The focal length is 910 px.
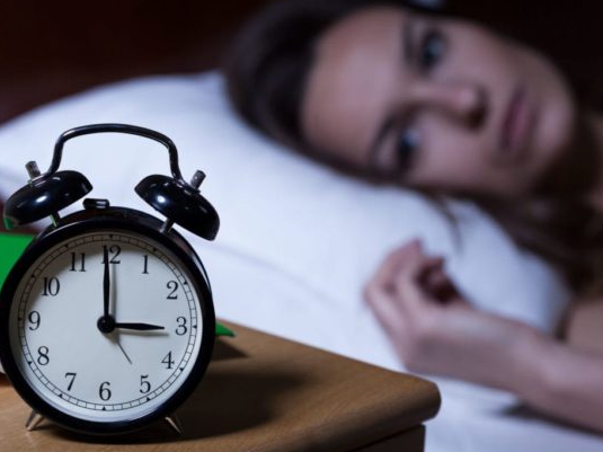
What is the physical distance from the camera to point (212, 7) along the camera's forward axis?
172cm

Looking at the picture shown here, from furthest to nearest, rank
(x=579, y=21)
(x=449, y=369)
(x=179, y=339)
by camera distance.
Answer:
(x=579, y=21) > (x=449, y=369) > (x=179, y=339)

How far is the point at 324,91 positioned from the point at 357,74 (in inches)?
2.9

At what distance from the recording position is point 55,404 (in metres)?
0.57

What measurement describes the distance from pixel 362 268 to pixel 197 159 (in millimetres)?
301

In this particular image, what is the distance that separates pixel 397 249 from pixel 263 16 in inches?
25.5

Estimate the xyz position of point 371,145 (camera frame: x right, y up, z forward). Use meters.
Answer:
(0.12, 0.14, 1.60)

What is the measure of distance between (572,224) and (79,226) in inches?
52.3

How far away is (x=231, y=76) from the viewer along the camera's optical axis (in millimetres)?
1703

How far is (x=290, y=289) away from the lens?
1.27m

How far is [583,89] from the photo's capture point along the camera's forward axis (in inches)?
84.4

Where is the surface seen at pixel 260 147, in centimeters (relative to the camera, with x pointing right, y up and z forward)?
(-7, 13, 145)

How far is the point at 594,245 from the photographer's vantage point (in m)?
1.70

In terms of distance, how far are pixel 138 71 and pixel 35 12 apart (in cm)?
23

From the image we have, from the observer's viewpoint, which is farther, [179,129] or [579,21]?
[579,21]

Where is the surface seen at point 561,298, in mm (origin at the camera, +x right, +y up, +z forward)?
(403, -112, 1410)

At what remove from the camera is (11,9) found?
1.44 meters

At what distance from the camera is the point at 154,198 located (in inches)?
22.3

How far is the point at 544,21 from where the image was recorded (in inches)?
91.7

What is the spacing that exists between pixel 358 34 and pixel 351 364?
3.33ft

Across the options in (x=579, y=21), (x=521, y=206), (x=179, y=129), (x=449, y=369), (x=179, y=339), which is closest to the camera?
(x=179, y=339)

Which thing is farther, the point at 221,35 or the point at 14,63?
the point at 221,35
